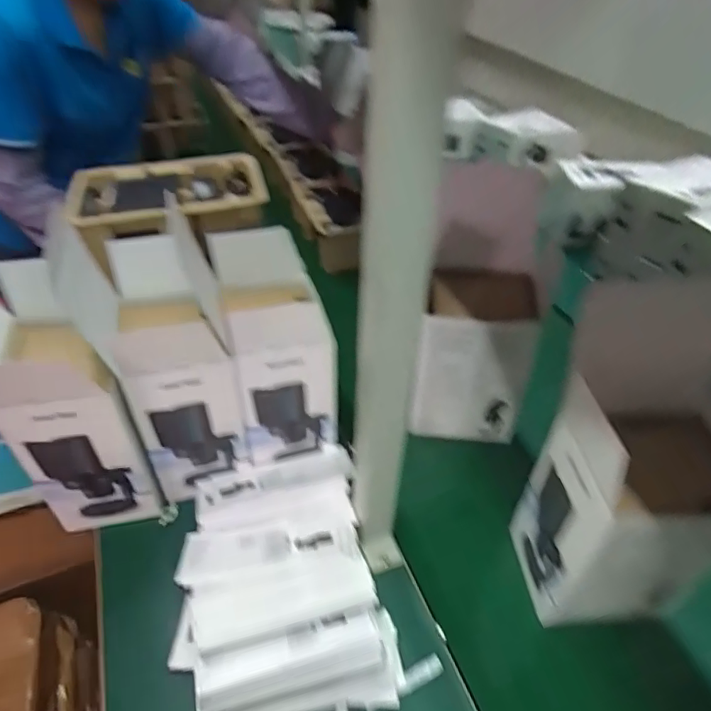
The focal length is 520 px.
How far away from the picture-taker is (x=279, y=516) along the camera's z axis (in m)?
0.635

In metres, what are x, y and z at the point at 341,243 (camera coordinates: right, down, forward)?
(-0.028, -0.229, 1.055)

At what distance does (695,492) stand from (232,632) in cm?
47.3

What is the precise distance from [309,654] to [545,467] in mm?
313

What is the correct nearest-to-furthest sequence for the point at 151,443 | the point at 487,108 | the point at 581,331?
the point at 581,331
the point at 151,443
the point at 487,108

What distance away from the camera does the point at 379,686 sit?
20.63 inches

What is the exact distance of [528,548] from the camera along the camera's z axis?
0.615 metres

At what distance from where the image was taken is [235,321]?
52.2cm

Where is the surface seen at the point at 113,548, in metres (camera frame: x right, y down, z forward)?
(-0.309, 0.245, 0.659)

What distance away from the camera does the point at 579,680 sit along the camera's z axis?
66.5 cm

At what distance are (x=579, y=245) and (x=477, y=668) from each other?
0.872m

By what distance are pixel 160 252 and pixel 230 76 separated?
0.567 meters

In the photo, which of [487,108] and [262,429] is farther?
[487,108]

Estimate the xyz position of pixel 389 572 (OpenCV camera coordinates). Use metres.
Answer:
(0.041, 0.263, 0.628)

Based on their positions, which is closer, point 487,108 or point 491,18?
point 491,18

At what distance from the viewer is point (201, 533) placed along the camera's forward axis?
0.621 meters

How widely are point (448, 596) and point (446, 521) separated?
0.106 meters

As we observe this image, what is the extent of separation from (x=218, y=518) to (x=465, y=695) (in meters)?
0.336

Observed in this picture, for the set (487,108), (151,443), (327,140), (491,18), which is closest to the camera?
(491,18)

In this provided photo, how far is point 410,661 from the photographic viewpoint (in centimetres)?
55.9

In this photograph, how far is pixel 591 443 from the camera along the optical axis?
0.466m

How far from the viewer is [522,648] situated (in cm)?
70.3

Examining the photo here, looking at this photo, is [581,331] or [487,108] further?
[487,108]
